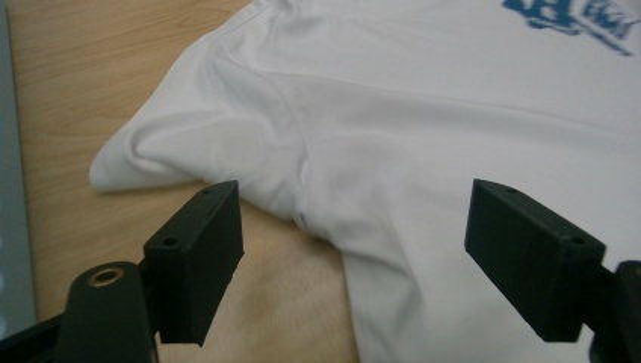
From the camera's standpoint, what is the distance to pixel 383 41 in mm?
196

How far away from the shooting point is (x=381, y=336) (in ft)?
0.392

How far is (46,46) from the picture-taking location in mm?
184

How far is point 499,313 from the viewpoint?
4.90 inches

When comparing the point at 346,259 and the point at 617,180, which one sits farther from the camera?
the point at 617,180

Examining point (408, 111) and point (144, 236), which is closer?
point (144, 236)

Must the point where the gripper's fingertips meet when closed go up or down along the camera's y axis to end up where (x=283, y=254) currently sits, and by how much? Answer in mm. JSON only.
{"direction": "down", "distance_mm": 22}

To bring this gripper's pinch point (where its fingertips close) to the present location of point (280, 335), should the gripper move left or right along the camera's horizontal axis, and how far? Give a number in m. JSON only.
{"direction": "left", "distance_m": 0.024}

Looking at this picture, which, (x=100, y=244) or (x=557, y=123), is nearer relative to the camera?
(x=100, y=244)

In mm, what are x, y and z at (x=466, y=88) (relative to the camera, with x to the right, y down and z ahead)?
(80, -52, 181)

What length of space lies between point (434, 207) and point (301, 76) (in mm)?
97

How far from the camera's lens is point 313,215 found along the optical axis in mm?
137

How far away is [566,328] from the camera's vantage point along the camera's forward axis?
0.069 metres

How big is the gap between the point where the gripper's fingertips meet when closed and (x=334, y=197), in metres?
0.029

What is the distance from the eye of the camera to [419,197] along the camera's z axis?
14.8cm

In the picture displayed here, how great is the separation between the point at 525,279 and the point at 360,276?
0.211 ft

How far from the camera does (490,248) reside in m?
0.089

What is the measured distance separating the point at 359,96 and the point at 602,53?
15.7cm

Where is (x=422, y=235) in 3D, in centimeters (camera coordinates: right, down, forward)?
(4.3, 2.3, 13.9)

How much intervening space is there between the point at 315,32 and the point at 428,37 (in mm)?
69

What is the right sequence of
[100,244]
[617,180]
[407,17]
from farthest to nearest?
[407,17], [617,180], [100,244]

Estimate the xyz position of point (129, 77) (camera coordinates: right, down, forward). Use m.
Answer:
(-0.103, -0.056, 0.175)

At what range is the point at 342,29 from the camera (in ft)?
0.656

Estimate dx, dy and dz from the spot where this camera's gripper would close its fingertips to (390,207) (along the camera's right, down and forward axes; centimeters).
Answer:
(2.1, 0.4, 3.1)

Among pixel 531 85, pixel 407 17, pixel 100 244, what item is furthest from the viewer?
pixel 407 17

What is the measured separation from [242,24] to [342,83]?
7.5cm

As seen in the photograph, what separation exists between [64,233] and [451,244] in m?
0.160
